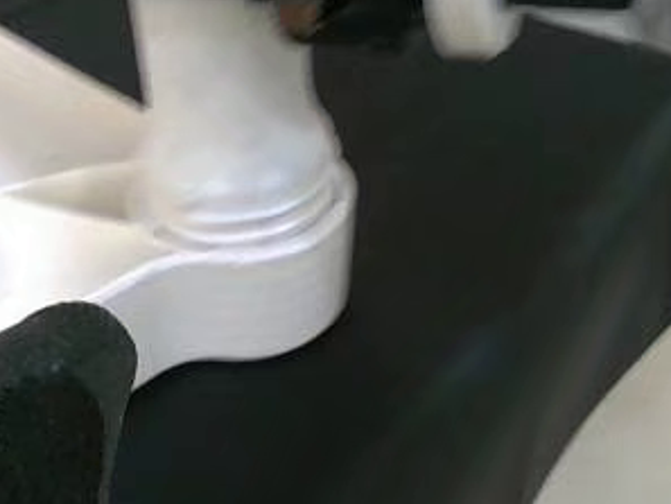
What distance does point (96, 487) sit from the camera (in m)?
0.09

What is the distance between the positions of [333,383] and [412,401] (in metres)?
0.02

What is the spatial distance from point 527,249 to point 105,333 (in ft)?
0.81

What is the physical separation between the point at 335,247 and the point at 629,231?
13.9 cm

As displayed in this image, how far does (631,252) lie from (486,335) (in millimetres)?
95

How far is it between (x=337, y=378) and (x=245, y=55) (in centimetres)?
10.0

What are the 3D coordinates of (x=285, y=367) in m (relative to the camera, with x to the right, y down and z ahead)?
(-0.015, 0.034, 0.272)

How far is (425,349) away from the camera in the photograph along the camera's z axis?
0.28m

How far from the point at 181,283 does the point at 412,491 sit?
3.33 inches

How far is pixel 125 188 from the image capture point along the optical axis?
267 millimetres

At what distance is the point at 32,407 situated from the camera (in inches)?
3.07

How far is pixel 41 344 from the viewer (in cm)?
8.4

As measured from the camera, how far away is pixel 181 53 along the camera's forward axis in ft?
0.72

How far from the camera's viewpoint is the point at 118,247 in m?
0.24

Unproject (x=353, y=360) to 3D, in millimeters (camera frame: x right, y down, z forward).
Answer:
(5, 32, 275)

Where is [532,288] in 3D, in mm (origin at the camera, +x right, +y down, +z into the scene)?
(66, 12, 308)

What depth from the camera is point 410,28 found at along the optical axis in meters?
0.18

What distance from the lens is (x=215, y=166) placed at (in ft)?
0.79
